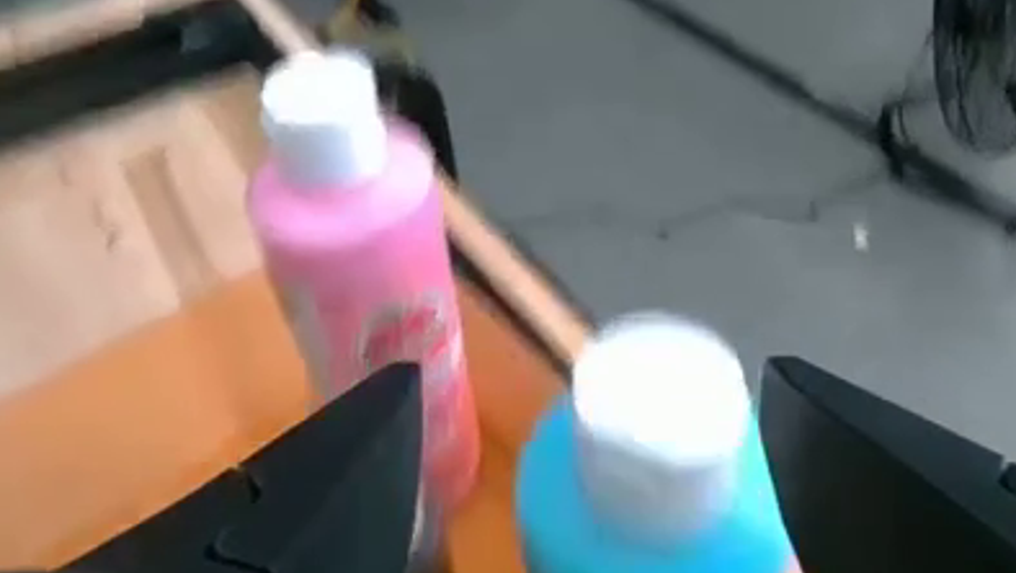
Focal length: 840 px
[request] 1 centimetre of clearance, enough for the white cap @ [318, 101]? Write 1 for yes and 0 for no.
[reply] 0
[request] Find the depth of the pink bottle. Reply in plain English.
[reply] Its depth is about 20.3 centimetres.
[request] What distance separates the white cap @ [318, 101] from the camera? Reply in plain English.
[reply] The camera is 19.5 centimetres from the white cap @ [318, 101].
